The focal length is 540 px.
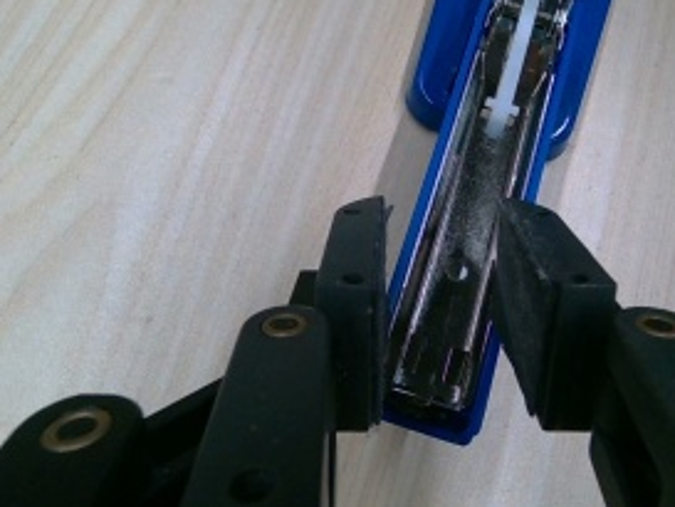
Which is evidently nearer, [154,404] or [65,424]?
[65,424]

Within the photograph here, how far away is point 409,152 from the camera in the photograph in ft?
0.508

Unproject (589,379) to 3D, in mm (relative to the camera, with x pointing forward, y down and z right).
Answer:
(74, 18, 36)

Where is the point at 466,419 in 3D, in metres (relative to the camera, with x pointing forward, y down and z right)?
(0.093, 0.029, 0.023)

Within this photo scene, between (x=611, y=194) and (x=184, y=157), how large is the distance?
4.88 inches

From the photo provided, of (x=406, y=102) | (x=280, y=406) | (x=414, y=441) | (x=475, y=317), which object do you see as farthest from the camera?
(x=406, y=102)

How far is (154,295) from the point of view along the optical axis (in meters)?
0.145

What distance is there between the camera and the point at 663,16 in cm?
16.8

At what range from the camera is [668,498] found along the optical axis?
53mm

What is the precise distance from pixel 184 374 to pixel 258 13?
0.358 ft

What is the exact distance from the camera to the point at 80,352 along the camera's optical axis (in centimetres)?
14.2

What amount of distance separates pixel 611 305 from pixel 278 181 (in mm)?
103

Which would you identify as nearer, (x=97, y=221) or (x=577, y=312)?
(x=577, y=312)

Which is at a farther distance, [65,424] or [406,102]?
[406,102]

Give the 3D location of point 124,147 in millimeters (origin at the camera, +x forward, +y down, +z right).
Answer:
(157, -30, -58)

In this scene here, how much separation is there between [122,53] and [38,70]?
23 mm

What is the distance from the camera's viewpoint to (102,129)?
0.158 m

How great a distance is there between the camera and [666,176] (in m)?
0.152

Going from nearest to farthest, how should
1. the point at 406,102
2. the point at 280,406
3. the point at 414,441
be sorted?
1. the point at 280,406
2. the point at 414,441
3. the point at 406,102

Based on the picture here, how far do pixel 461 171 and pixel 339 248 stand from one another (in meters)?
0.035

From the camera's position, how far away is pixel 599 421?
74 mm

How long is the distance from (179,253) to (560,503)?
0.117 metres

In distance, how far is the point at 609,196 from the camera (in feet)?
0.492
